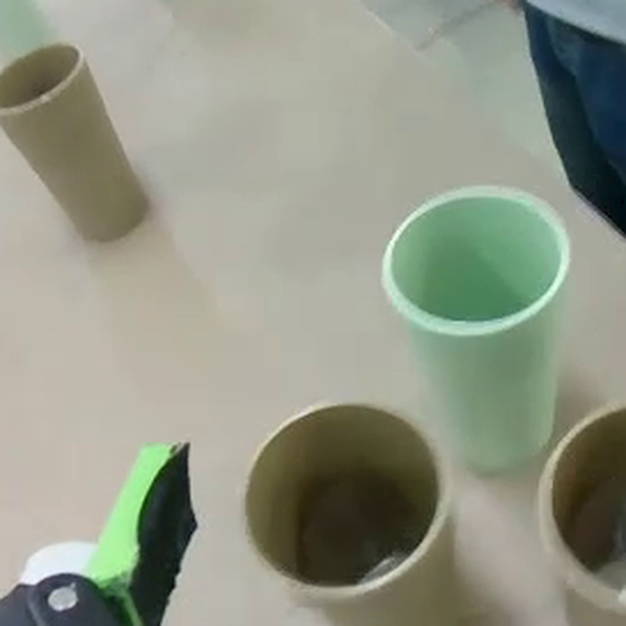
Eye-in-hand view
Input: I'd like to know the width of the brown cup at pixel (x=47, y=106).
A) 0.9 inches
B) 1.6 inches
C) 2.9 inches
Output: C
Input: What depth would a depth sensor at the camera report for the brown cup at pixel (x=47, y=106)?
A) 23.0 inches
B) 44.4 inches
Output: A
